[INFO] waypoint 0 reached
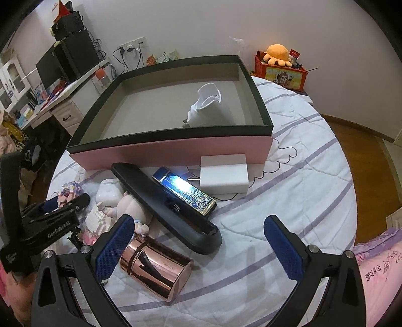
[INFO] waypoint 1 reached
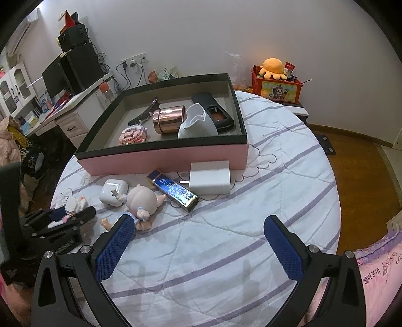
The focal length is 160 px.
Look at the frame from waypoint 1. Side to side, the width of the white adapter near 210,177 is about five centimetres.
